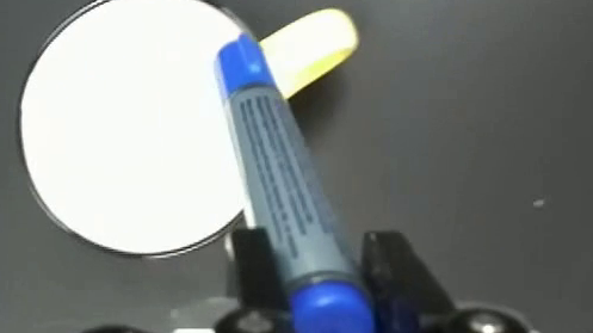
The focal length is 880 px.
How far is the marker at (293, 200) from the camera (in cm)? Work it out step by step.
True span ≈ 1.7 cm
Edges: (247, 220), (321, 189)
Apparent span = √((321 - 247)² + (220 - 189)²) = 80 px
Distance = focal length × true span / apparent span = 880 × 1.7 / 80 = 18.7 cm
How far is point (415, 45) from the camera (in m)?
0.369
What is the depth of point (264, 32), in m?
0.382
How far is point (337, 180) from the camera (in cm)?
37.6
